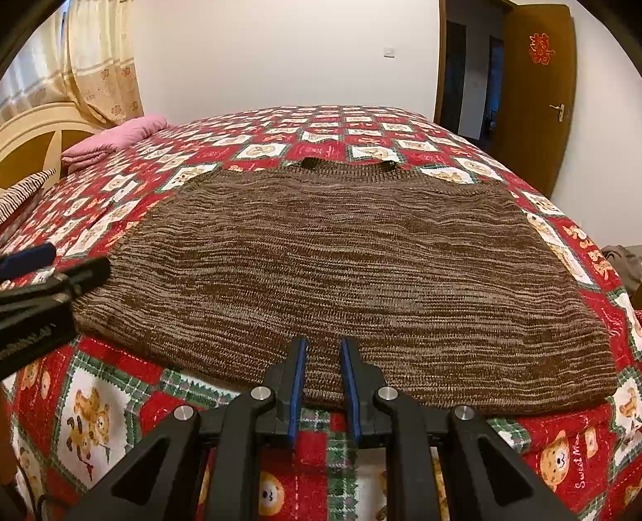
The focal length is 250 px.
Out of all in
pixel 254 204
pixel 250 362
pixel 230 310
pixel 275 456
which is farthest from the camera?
pixel 254 204

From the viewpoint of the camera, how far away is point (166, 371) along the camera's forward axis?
4.33 inches

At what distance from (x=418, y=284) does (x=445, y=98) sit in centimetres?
405.4

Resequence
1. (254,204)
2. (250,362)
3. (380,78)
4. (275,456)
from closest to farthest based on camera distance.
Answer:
(275,456) → (250,362) → (254,204) → (380,78)

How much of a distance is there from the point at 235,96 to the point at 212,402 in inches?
86.66

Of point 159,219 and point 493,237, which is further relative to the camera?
point 159,219

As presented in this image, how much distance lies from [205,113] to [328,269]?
2.214 metres

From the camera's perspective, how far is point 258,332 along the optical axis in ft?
0.408

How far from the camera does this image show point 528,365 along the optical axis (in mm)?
96

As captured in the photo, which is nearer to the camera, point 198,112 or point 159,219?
point 159,219

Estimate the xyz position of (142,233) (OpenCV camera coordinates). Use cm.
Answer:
(-16.8, -2.9, 19.4)

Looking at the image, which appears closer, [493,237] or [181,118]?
[493,237]

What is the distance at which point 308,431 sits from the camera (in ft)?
0.294

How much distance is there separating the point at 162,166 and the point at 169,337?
0.479 m

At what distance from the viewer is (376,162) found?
344 millimetres

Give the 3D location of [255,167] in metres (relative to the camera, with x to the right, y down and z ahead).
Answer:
(-0.096, -0.138, 0.348)

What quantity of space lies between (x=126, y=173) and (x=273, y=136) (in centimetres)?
38.1

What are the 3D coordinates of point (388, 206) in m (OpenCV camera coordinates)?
(0.055, -0.045, 0.202)

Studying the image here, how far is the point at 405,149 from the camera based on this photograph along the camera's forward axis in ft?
1.348

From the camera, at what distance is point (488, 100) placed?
8.972 feet

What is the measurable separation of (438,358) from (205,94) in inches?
90.16

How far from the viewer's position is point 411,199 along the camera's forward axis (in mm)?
218

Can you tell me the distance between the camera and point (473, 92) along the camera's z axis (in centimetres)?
272.2
